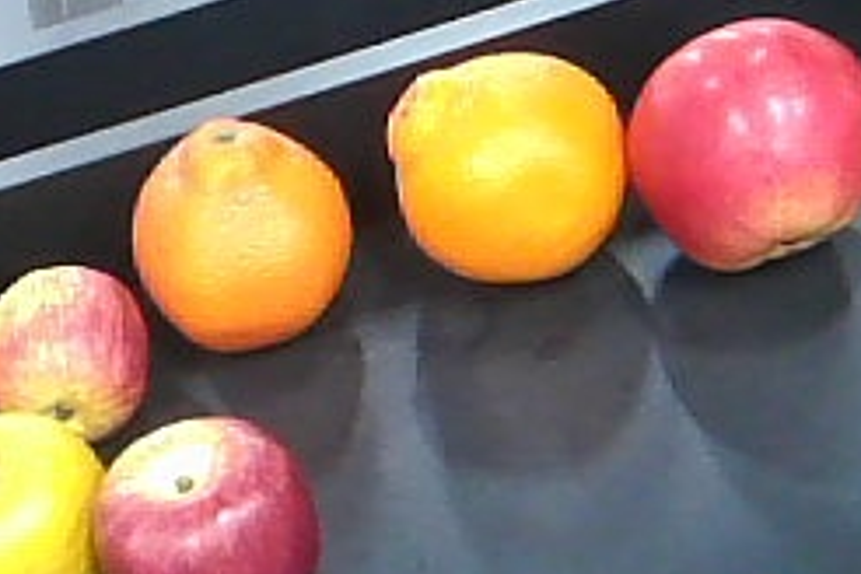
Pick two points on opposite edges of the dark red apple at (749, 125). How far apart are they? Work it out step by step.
Physical span ≈ 8.9 cm
Edge pixels: (703, 33), (808, 243)
Apparent span = √((808 - 703)² + (243 - 33)²) = 235 px
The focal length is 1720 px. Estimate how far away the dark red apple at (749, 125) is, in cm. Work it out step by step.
Depth = focal length × physical span / apparent span = 1720 × 8.9 / 235 = 65.1 cm
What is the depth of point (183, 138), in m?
0.742
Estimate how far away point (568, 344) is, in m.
0.691
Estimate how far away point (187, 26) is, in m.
0.822
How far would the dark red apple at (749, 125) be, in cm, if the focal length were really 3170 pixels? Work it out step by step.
Depth = focal length × physical span / apparent span = 3170 × 8.9 / 235 = 120.1 cm
